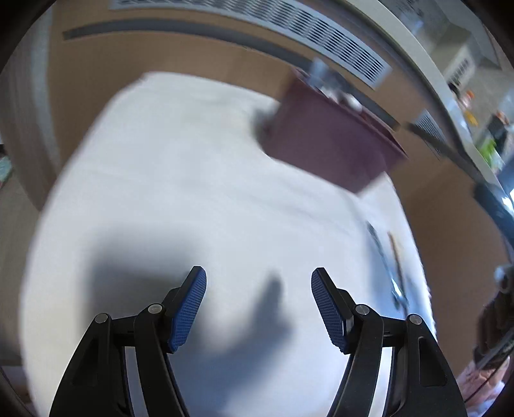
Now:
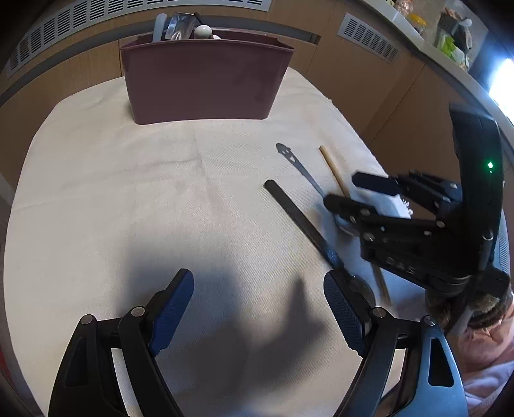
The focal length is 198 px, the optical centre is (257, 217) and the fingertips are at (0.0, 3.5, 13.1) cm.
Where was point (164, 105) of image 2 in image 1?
[302, 152]
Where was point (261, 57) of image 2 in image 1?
[379, 148]
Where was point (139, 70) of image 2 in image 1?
[306, 115]
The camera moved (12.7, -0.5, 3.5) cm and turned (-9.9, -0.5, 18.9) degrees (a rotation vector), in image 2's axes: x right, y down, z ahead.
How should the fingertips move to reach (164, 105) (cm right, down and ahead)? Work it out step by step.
In image 1: (302, 152)
Lens distortion: too large to triangulate
Depth by eye ≈ 17.9 cm
Right of the camera ≈ -10.5 cm
Down from the camera ≈ -12.7 cm
Offset = (right, down, depth) − fingertips = (-10.5, -12.7, 17.9) − (0.0, 3.5, 13.1) = (-10.5, -16.2, 4.8) cm
If I closed now, would that point be between the fingertips? no
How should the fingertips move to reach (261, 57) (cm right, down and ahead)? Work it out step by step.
In image 1: (379, 148)
Lens distortion: too large to triangulate
Depth by eye ≈ 15.4 cm
Right of the camera ≈ 0.4 cm
Down from the camera ≈ -16.4 cm
Offset = (right, down, depth) − fingertips = (0.4, -16.4, 15.4) − (0.0, 3.5, 13.1) = (0.4, -19.9, 2.3) cm
If I closed now, would that point be between the fingertips? no
